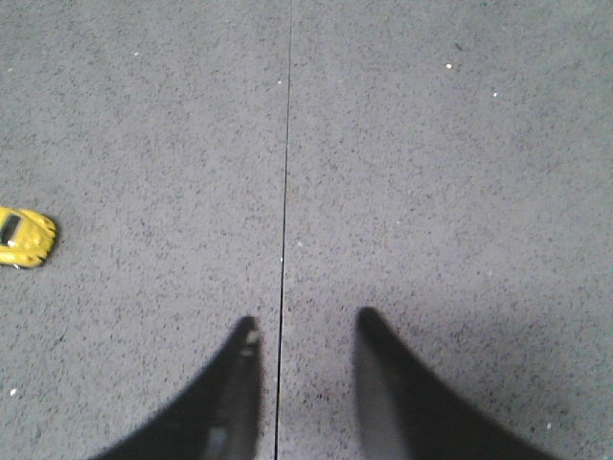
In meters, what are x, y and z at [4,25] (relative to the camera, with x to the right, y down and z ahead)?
(-0.329, -0.209, 0.507)

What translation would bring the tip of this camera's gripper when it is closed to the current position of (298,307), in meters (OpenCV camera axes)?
(-0.010, 0.036, 0.247)

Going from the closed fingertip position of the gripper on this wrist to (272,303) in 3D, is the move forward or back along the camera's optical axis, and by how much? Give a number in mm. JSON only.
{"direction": "forward", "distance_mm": 249}

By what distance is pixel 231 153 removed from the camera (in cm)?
42.6

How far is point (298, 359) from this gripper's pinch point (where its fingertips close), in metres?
0.241

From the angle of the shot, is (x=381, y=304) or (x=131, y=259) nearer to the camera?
(x=381, y=304)

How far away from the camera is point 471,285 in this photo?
365mm

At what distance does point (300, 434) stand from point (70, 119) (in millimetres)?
351

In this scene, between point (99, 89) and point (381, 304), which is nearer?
point (381, 304)

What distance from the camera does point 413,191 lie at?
1.321ft

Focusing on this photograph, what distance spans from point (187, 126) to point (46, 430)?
26.9 centimetres

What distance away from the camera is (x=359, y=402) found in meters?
0.106

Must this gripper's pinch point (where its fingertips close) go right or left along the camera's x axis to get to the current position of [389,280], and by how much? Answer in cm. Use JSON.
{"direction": "right", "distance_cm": 6.2}

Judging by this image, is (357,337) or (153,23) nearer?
(357,337)

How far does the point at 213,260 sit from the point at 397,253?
0.491ft

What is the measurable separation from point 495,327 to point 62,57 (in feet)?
1.576

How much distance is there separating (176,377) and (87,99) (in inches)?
11.20

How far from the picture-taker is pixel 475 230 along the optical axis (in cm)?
38.5

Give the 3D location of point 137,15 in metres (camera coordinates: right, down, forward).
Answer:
(-0.184, -0.217, 0.504)

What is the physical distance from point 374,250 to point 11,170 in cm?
33.4

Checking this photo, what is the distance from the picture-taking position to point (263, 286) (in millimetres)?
372

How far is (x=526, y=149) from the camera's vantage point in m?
0.416

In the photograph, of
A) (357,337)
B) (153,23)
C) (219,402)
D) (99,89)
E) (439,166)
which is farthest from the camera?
(153,23)

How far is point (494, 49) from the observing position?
46.6cm

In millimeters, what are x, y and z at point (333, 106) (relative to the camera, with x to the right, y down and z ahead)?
(22, -107, 444)

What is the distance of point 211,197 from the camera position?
1.338ft

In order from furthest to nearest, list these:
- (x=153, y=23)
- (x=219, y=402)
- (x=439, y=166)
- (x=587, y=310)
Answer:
1. (x=153, y=23)
2. (x=439, y=166)
3. (x=587, y=310)
4. (x=219, y=402)
